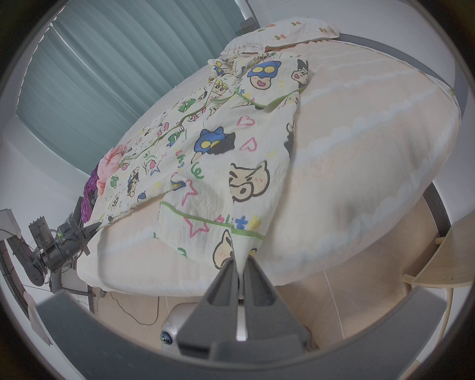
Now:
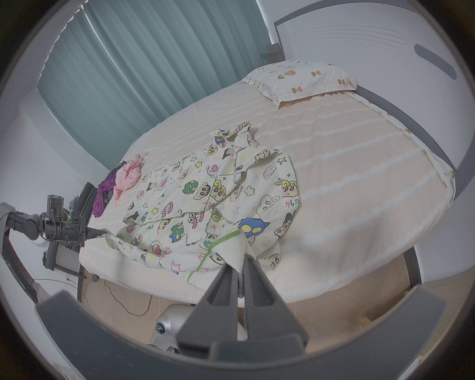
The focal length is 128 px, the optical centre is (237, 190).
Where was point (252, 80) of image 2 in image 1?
[231, 49]
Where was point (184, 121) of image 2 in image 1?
[165, 101]
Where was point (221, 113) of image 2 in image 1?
[203, 78]
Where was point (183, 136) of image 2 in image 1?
[164, 109]
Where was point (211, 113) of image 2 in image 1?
[193, 83]
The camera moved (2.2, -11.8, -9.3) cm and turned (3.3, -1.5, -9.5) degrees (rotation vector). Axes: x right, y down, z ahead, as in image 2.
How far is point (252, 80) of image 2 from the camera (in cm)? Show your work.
Same point in image 1: (231, 49)
Lens distortion: too large to triangulate
Depth by eye ≈ 70.5 cm
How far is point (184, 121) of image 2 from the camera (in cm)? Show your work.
Same point in image 1: (165, 101)
Lens distortion: too large to triangulate
Depth by eye ≈ 78.1 cm
